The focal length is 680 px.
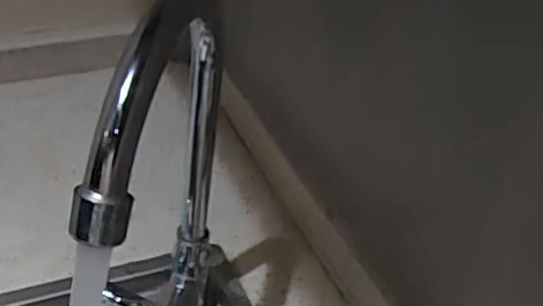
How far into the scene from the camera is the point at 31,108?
2.283 ft

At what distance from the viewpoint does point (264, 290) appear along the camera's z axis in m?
0.563

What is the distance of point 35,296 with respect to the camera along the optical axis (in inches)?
20.37

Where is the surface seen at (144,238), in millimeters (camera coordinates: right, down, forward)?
(-110, 73, 577)

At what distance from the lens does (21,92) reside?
27.83 inches

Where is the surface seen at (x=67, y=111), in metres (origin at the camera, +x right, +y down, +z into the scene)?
(-0.212, -0.043, 0.693)

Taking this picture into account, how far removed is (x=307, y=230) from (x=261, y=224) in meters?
0.042

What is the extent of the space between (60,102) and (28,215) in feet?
0.514

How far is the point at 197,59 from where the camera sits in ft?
1.147

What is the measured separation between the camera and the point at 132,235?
57.8 centimetres

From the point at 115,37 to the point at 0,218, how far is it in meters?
0.242

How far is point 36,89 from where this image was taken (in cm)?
71.1

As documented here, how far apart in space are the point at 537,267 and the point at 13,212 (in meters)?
0.491

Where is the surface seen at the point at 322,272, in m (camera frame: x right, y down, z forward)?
(0.042, 0.101, 0.578)

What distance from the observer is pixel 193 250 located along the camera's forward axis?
0.482 m

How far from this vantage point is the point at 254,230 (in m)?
0.615
